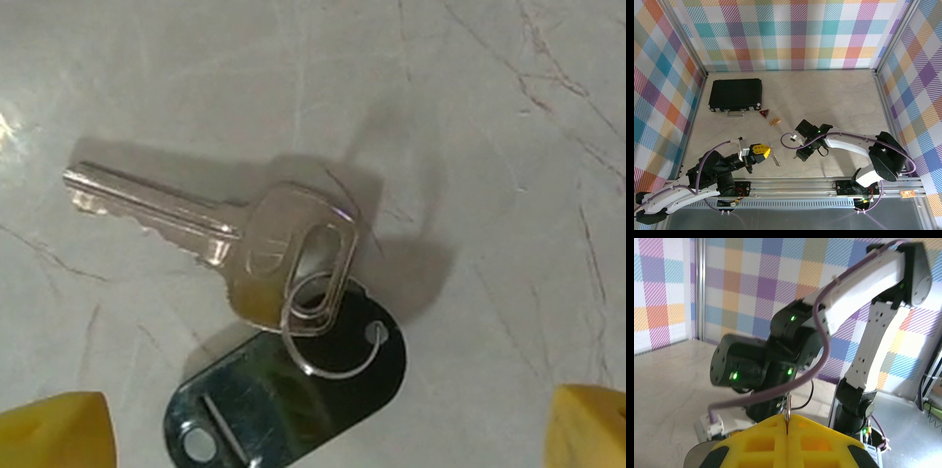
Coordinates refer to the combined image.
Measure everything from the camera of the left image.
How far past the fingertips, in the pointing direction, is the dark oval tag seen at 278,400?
0.03m or so.

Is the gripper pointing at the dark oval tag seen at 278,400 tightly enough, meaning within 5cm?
yes

